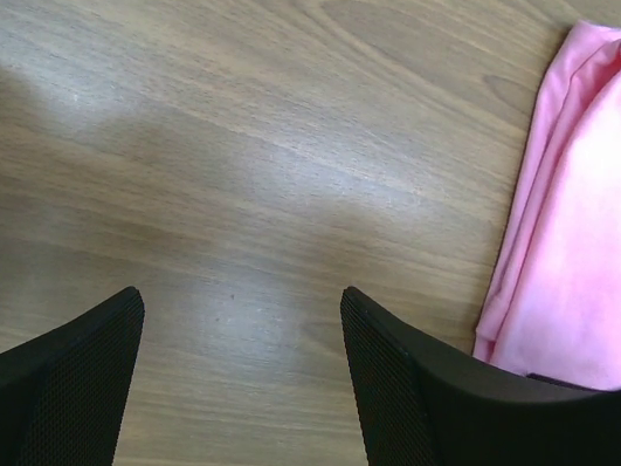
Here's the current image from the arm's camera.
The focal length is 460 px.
* **side shift to align with the pink cloth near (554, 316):** 178 mm right
* **the pink cloth forward distance from tips along the gripper's axis:** 50 mm
